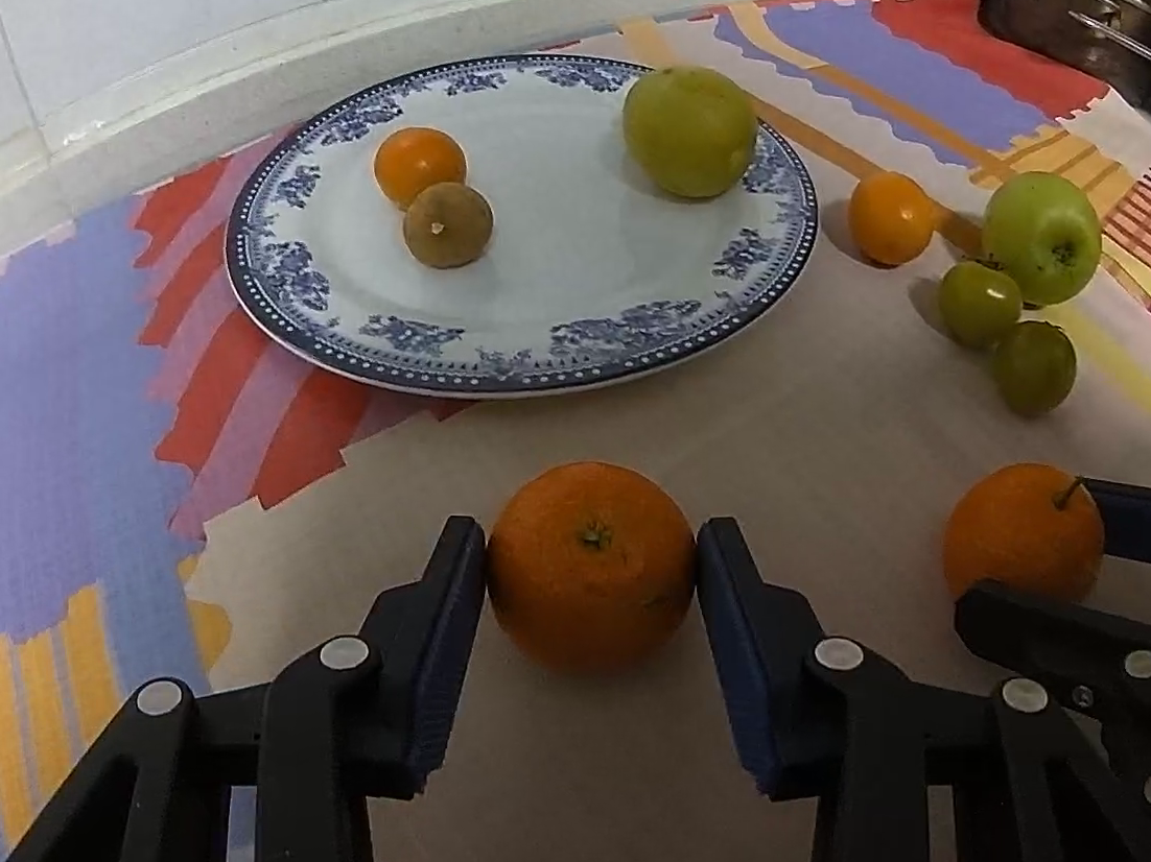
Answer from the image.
Numbering them 1 and 2 from the right in this photo, which gets number 1, the brown kiwi or the yellow-green fruit at (687, 122)?
the yellow-green fruit
An arrow in the image starts at the brown kiwi and ends at the yellow-green fruit at (687, 122). Ignoring vertical movement, which way does it point, left or right?
right
